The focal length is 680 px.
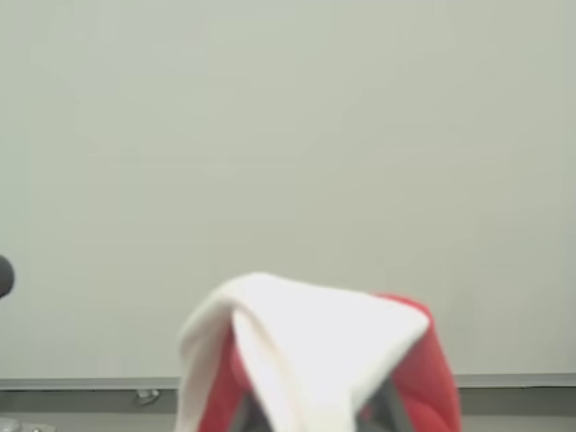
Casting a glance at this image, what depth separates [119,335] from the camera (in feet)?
3.18

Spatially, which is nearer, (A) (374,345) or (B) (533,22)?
(A) (374,345)

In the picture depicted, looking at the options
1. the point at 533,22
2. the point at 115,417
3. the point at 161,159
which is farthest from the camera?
the point at 115,417

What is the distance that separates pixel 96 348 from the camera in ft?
3.24

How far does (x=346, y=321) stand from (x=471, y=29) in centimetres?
67.7

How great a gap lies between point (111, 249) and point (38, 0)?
318 millimetres

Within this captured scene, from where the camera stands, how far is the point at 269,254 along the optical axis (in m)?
0.86

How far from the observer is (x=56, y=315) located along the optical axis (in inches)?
38.58

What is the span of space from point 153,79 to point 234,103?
0.10m

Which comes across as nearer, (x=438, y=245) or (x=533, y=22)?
(x=533, y=22)

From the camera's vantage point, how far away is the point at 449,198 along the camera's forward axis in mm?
782

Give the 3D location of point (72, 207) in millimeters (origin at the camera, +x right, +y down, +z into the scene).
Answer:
(-286, -10, 906)

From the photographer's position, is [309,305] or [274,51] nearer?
[309,305]

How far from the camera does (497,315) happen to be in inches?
32.17

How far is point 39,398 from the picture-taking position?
3.560ft

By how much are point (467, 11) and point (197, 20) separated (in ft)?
0.96

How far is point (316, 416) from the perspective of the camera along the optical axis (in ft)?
0.26

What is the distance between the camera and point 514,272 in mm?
795

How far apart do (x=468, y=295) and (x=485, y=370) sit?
10.9 centimetres

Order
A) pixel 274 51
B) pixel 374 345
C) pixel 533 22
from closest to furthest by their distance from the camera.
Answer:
pixel 374 345 < pixel 533 22 < pixel 274 51

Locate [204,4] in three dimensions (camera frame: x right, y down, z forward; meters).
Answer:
(-0.093, -0.231, 0.770)

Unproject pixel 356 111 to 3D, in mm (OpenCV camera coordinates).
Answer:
(76, -115, 772)

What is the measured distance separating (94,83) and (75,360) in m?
0.42
